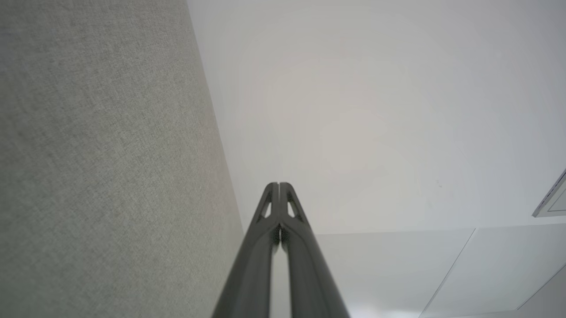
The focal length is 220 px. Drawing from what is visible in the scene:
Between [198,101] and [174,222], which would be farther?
[198,101]

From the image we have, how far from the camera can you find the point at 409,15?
0.382 metres

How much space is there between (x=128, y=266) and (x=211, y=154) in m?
0.205

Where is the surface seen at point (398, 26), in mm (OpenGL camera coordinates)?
(216, 233, -390)

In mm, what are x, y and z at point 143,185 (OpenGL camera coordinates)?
(-128, -30, -200)

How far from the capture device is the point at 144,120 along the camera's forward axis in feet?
0.680

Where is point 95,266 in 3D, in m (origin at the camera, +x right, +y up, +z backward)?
(-0.132, -0.081, -0.148)

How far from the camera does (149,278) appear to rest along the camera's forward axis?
0.198 metres

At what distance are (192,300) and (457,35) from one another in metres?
0.606

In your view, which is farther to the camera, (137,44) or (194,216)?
(194,216)

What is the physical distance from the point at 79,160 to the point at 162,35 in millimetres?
178

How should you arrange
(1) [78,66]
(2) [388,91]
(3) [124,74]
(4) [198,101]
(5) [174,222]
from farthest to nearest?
(2) [388,91], (4) [198,101], (5) [174,222], (3) [124,74], (1) [78,66]

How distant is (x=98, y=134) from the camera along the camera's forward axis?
0.157 meters

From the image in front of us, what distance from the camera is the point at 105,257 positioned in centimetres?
15.7

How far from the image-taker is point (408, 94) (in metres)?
0.447

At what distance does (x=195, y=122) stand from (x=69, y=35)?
0.180 m

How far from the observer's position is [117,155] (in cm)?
17.4

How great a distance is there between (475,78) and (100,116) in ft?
1.973

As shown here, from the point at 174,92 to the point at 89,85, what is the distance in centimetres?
11.5

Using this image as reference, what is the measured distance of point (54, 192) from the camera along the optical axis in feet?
0.413

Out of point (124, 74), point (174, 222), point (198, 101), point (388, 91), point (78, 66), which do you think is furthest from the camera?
point (388, 91)

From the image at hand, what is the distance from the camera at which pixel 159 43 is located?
241mm

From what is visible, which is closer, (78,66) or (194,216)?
(78,66)
